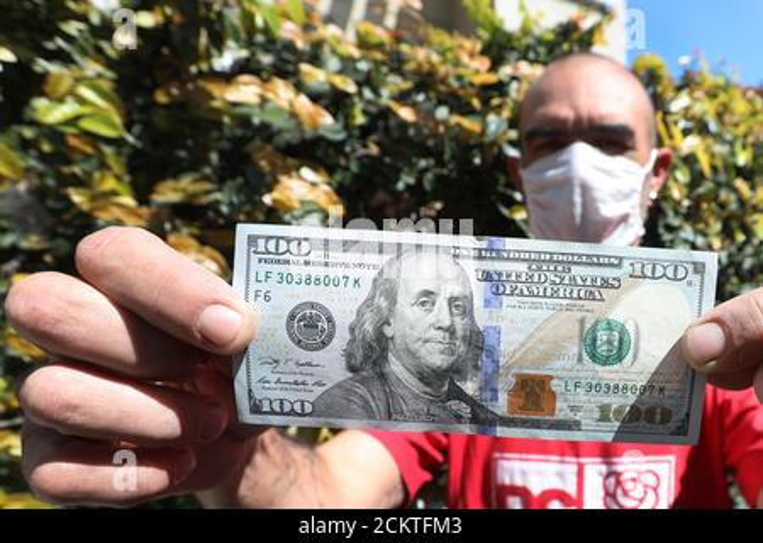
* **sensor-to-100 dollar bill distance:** 26.4 centimeters
